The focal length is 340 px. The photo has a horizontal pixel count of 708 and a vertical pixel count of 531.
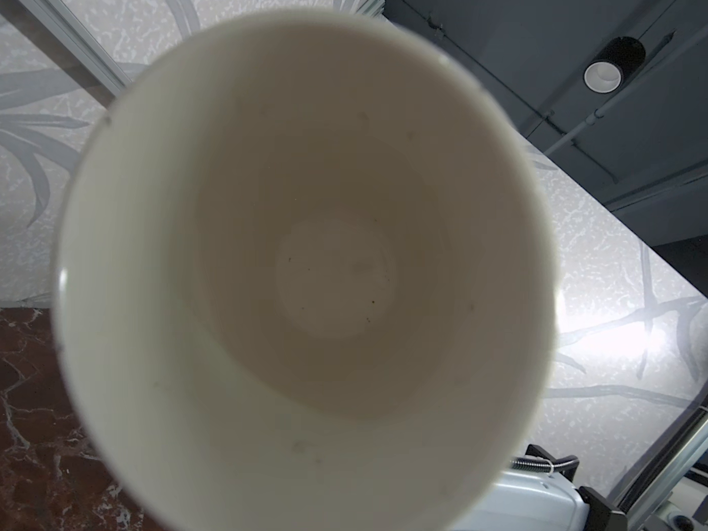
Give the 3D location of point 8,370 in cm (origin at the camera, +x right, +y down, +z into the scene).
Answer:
(-49.0, 14.0, 42.3)

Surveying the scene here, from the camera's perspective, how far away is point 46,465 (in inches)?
14.98

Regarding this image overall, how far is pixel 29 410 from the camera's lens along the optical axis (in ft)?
1.343

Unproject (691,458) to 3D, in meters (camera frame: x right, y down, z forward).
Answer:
(0.613, 0.332, 0.733)

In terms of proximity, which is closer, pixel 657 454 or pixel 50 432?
pixel 50 432

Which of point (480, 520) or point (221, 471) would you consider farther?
point (480, 520)

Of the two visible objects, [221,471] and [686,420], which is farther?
[686,420]

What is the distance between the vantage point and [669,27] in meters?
2.130

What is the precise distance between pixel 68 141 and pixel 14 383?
329 millimetres

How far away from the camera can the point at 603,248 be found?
2.613 ft

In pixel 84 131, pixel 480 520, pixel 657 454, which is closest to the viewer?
pixel 480 520

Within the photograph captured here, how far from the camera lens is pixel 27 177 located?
424 mm

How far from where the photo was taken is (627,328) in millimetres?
784

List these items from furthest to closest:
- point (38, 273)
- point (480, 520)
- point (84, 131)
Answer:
point (38, 273), point (84, 131), point (480, 520)

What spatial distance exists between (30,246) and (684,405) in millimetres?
1241

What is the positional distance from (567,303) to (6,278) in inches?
41.73

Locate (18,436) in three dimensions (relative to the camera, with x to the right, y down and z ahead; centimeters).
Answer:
(-42.0, 20.1, 37.5)

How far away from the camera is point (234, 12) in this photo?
1.728ft

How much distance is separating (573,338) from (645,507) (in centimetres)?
29.3

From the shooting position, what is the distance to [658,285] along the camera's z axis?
794 mm

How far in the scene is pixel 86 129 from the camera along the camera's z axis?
451 mm

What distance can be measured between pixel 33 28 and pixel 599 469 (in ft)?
3.633

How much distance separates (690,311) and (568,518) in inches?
25.47
